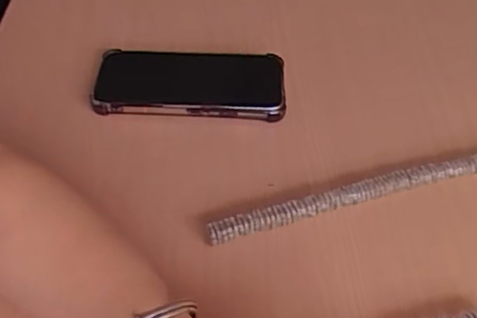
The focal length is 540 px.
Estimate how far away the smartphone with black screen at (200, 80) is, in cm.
47.1
